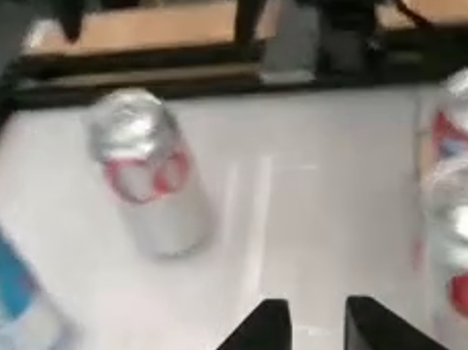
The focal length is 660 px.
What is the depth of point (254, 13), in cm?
28.5
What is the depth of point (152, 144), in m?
0.45
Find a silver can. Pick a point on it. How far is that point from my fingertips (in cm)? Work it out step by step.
Where the fingertips would meet: at (310, 324), depth ≈ 11.0 cm
Silver can: at (135, 140), depth ≈ 44.4 cm
Forward = object depth - fingertip depth = 44.4 - 11.0 = 33.4 cm
Right of the fingertips ≈ -8.6 cm
Down from the fingertips ≈ -6.5 cm
Straight-line distance = √(forward² + right² + down²) = √(33.4² + (-8.6)² + (-6.5)²) = 35.1 cm
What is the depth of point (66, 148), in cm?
64.5
